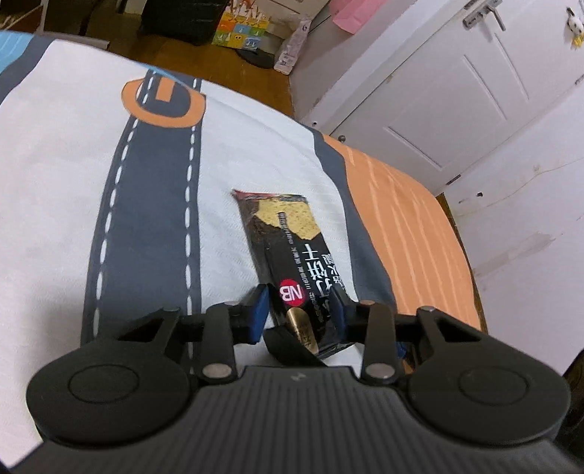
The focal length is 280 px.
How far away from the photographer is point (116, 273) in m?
0.118

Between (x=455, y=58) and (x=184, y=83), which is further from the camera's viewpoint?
(x=455, y=58)

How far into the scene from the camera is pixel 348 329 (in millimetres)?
108

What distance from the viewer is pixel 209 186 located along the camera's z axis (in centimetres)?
18.0

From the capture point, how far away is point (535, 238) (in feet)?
3.246

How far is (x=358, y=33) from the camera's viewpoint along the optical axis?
810mm

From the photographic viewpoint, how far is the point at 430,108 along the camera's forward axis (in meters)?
1.047

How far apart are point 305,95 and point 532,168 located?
1244mm

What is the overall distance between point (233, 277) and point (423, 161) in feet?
4.870

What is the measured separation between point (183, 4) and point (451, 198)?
173.8cm

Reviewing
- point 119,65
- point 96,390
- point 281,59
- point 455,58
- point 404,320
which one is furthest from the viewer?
point 281,59

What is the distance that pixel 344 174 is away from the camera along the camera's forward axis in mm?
283

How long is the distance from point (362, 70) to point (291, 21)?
22.23 inches

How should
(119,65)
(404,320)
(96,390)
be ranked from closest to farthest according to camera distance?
(96,390)
(404,320)
(119,65)

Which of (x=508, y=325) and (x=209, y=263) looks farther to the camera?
(x=508, y=325)

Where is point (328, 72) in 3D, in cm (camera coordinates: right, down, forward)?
(14.0, -63.8, 94.3)

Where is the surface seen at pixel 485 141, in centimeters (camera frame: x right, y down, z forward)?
(108.6, -52.8, 122.5)

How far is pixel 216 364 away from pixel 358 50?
104.9 cm

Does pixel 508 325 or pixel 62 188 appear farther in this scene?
pixel 508 325

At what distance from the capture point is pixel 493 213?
121.9 centimetres

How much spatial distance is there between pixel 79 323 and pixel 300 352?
106mm

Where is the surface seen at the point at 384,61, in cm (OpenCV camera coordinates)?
(34.6, -65.8, 85.5)

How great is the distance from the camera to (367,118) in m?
1.100
